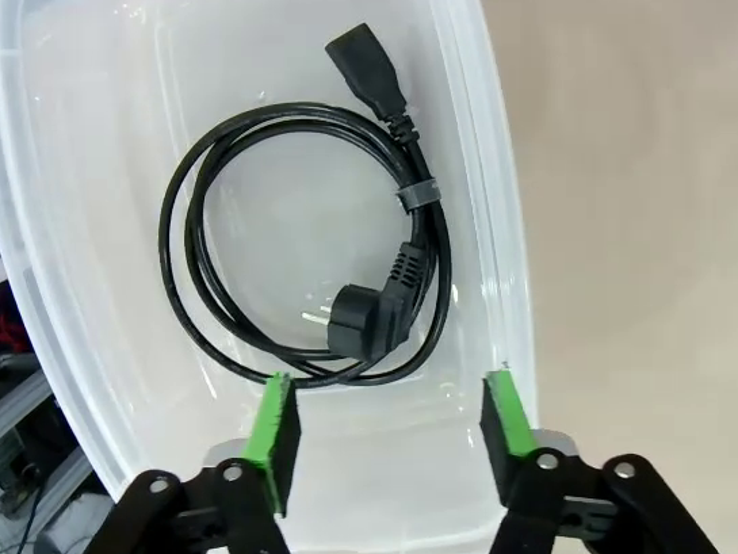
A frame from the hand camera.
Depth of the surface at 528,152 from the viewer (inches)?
About 9.6 inches
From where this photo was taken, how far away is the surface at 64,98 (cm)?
About 21.2 centimeters
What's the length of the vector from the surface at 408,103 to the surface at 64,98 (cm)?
About 18.3 centimeters
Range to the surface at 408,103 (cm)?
About 23.8 centimeters
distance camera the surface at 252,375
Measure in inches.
About 10.8 inches
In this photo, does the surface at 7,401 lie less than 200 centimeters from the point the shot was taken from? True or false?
True
